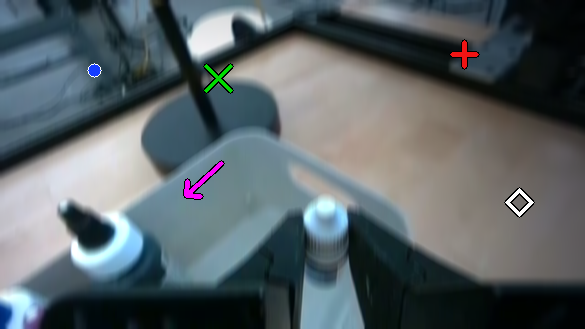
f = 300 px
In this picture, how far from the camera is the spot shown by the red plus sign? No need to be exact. It's about 360 millimetres away.
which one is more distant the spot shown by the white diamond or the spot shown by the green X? I think the spot shown by the green X.
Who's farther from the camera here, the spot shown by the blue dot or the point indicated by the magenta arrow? The spot shown by the blue dot, I'd say.
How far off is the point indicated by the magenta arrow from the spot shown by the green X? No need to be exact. Approximately 288 millimetres.
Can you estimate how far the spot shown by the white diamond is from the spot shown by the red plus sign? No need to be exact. Around 209 millimetres.
